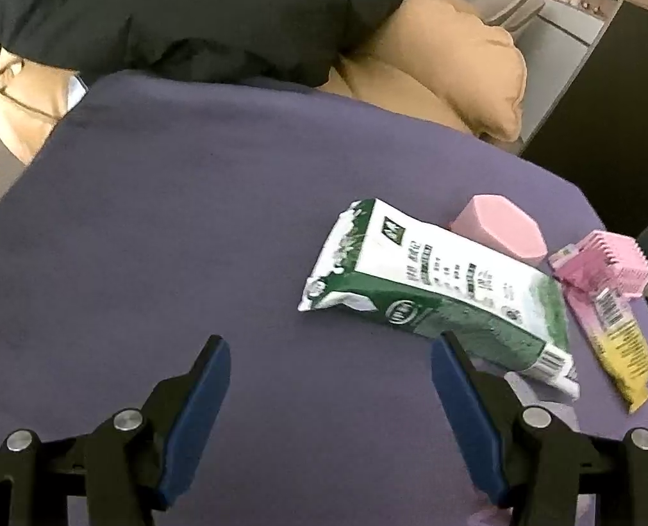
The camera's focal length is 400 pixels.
Work out how much farther pixel 288,216 lies from the camera than pixel 530,448 does. Give it in centimetres. Number only.
Answer: 16.2
how far pixel 216,328 from pixel 192,461
Give it in centimetres. Number only.
Answer: 9.4
camera to pixel 263,25 distance pls
Give it in centimetres. Number only.
Answer: 29.1
Tell me which of pixel 192,461 and pixel 300,107 sits nearer to the lens.
Answer: pixel 192,461
Which one's further back, pixel 216,328 or pixel 386,209?
Answer: pixel 386,209
If I drew a straight line from pixel 386,209 to pixel 530,448, how long would it be in centimetres? Number only.
Answer: 15.9
